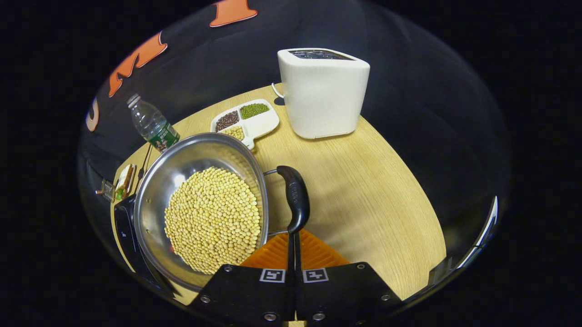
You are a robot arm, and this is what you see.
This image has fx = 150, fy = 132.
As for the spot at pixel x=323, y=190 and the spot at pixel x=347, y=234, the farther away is the spot at pixel x=323, y=190.
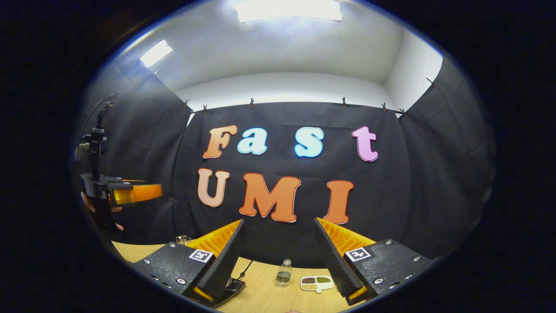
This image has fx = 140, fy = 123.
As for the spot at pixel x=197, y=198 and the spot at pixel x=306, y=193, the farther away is the spot at pixel x=197, y=198.
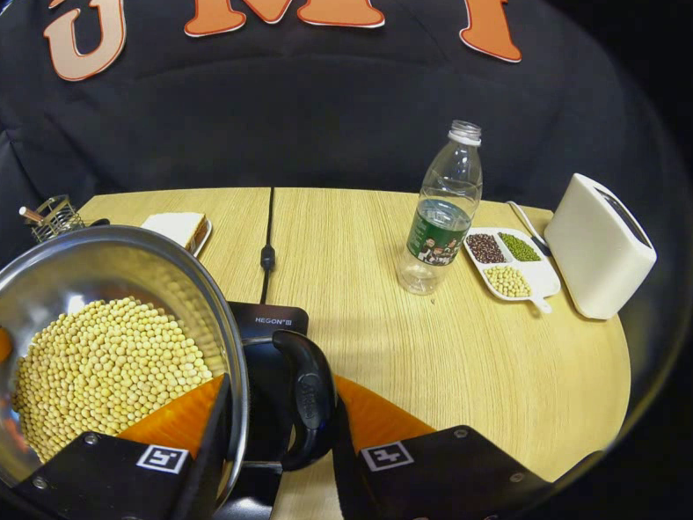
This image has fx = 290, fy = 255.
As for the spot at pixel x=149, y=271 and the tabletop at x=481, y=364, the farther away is the tabletop at x=481, y=364.
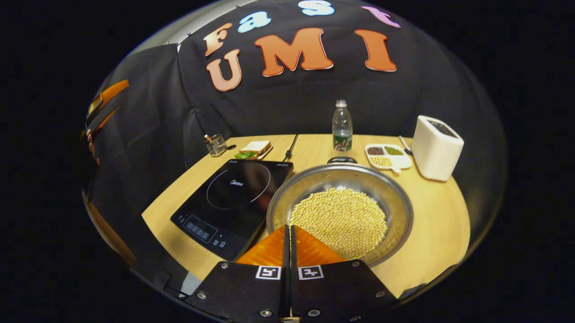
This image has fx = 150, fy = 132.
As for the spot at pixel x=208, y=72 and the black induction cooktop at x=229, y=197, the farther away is the spot at pixel x=208, y=72.
